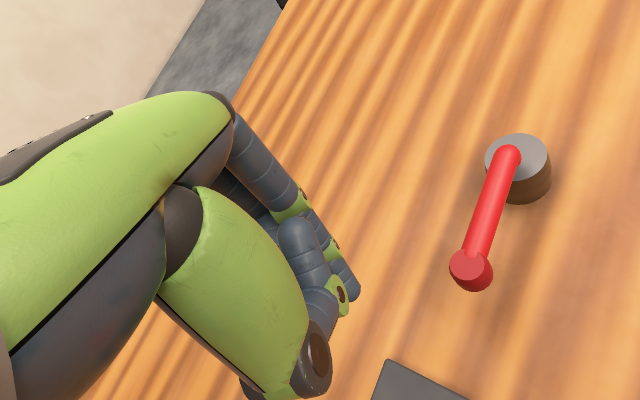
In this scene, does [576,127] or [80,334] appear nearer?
[80,334]

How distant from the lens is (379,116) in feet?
1.301

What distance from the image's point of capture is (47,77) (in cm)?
223.1

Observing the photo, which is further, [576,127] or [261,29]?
[261,29]

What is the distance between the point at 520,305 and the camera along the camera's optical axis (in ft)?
0.836

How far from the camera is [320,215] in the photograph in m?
0.379

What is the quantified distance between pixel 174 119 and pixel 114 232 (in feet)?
0.131

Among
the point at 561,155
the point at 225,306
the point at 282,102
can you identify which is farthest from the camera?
the point at 282,102

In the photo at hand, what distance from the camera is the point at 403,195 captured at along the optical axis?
340 millimetres

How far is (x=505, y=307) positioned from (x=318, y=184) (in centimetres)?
21.2

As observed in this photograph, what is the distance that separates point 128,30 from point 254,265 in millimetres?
2990

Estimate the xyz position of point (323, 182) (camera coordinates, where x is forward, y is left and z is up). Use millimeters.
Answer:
(396, -4, 19)

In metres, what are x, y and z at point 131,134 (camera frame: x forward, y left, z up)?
(0.080, 0.040, 0.014)

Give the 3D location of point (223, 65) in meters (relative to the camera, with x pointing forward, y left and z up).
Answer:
(2.282, 0.592, 0.825)

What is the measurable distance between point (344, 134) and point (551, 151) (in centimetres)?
19.9

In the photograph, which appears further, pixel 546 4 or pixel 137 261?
pixel 546 4

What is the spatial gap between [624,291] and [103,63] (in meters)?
2.899

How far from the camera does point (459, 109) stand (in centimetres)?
34.9

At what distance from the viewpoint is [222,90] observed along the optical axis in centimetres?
215.5

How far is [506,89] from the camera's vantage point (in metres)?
0.333

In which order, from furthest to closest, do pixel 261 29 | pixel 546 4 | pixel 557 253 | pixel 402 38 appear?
pixel 261 29
pixel 402 38
pixel 546 4
pixel 557 253

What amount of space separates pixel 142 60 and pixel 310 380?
3.003 m

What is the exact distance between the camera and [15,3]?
206.0cm
